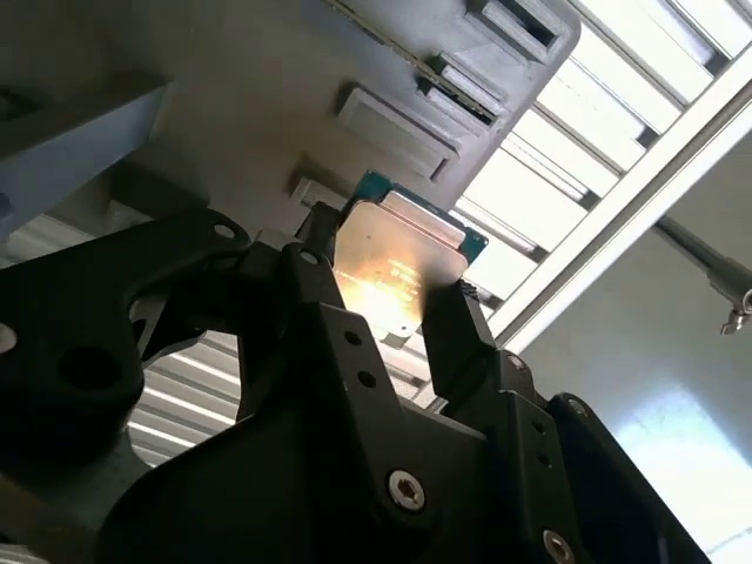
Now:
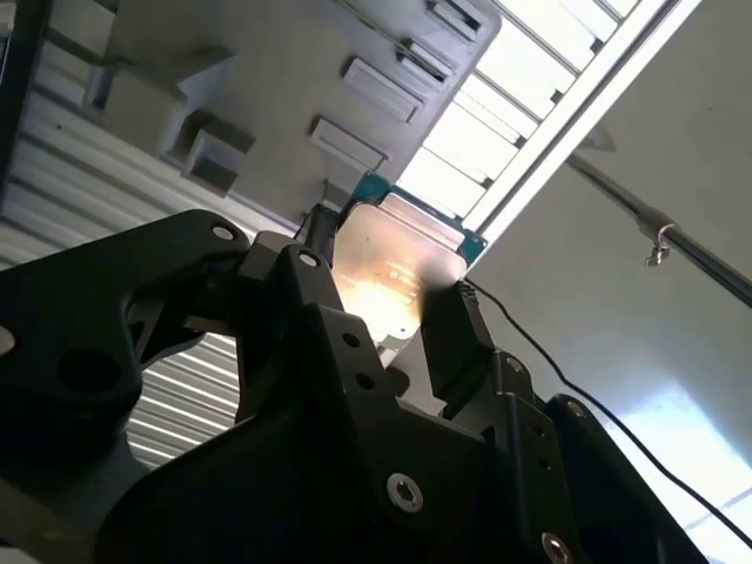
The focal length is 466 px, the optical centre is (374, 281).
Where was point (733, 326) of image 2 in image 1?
out of view
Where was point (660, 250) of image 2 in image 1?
[741, 315]
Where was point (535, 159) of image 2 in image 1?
[608, 222]
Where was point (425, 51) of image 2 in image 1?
[463, 76]
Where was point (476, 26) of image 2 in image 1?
[547, 38]
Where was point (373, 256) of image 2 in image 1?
moved
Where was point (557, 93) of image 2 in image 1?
[649, 132]
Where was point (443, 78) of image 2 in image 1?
[490, 118]
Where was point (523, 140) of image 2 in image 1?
[595, 198]
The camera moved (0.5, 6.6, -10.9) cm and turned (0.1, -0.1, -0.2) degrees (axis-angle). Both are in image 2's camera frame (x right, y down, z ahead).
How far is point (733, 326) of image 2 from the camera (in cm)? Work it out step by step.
In image 1: out of view, so can't triangulate
Estimated depth ≈ 157.5 cm
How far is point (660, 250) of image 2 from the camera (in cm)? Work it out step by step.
In image 1: (741, 315)
Lens distortion: small
Without the rotation = (741, 315) rotated by (-0.1, 0.1, 0.2) degrees = (742, 317)
Parallax in x = 742 − 660 = 82 px
Pixels from centre = 742 − 374 = 368 px
Depth = (focal length × move right − pixels from centre × move ahead) ÷ parallax = (466 × 0.5 − 368 × (-10.9)) ÷ 82 = (233 − (-4011.2)) ÷ 82 = 4244.2 ÷ 82 = 51.8 cm
